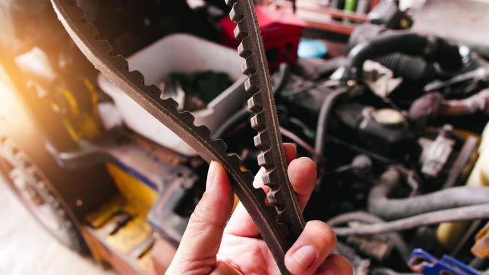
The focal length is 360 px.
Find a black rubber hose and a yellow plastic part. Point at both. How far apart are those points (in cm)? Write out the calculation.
Black rubber hose: pixel (406, 48), depth ≈ 76.1 cm
Yellow plastic part: pixel (81, 117), depth ≈ 76.1 cm
Gap across the image ≈ 71.1 cm
Depth gap = 76.1 − 76.1 = 0.0 cm
Total distance = √(gap across the image² + depth gap²) = √(71.1² + 0.0²) = 71.1 cm
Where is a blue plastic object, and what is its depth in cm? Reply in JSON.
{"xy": [311, 48], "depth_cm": 121.8}
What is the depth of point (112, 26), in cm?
78.7
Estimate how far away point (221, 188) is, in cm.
40.4
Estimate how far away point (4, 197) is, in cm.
112.1
